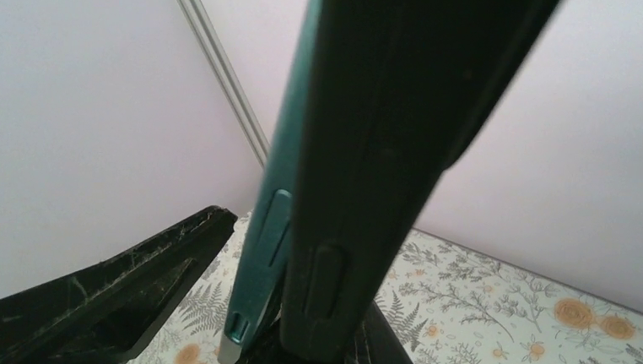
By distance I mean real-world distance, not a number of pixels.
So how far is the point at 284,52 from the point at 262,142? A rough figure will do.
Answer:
29 cm
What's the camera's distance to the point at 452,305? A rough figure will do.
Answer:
47 cm
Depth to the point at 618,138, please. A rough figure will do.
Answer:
31 cm
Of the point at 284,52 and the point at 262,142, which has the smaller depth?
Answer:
the point at 284,52
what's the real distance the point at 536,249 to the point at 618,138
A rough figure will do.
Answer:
19 cm
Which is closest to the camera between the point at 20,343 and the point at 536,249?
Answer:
the point at 20,343
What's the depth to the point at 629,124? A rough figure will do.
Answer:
29 cm
